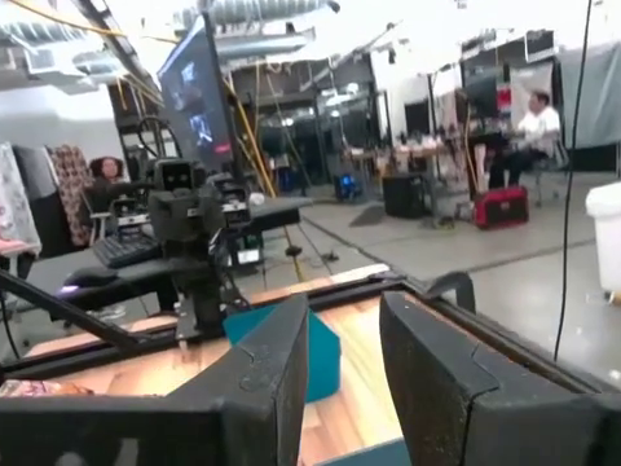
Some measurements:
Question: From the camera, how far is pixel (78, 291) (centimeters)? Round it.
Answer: Around 96 centimeters.

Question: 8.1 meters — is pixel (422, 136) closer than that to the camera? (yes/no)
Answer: Yes

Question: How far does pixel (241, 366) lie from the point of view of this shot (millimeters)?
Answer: Somewhere near 65 millimeters.

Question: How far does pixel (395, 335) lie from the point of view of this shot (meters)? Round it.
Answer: That's 0.09 meters.

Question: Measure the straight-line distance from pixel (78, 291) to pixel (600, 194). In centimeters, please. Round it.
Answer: About 255 centimeters, straight-line.

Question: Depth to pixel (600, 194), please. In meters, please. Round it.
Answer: I'd say 2.30 meters.

